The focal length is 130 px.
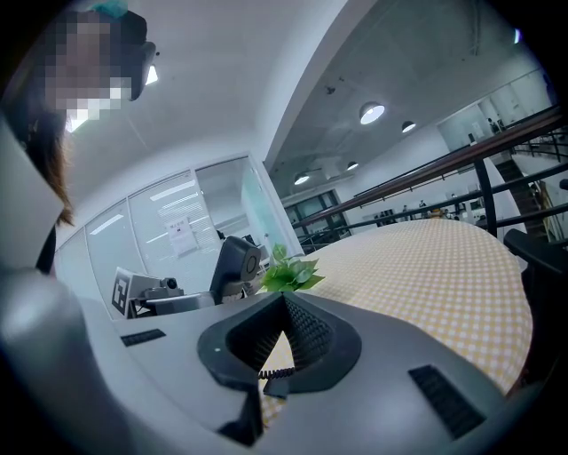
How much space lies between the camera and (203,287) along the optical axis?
5.028 ft

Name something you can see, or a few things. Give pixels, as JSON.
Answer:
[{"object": "coiled cord", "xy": [264, 374]}]

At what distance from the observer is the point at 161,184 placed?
150.3 centimetres

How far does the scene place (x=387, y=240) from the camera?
0.538m

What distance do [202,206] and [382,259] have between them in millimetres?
1985

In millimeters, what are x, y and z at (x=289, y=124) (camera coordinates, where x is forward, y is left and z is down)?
(1449, -82, -1264)

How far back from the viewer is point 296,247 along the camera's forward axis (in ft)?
6.635

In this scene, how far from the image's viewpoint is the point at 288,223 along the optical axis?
2.044m

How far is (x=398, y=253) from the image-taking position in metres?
0.393

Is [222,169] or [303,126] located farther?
[303,126]

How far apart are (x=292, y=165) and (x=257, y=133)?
9.695 feet

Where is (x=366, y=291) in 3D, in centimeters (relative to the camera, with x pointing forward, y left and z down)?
(32.3, -23.9, 18.7)

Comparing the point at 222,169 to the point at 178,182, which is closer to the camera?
the point at 178,182

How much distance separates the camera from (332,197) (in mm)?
6294

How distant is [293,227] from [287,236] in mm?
200

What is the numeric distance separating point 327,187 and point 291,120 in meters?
5.252

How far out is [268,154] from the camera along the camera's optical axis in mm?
1952
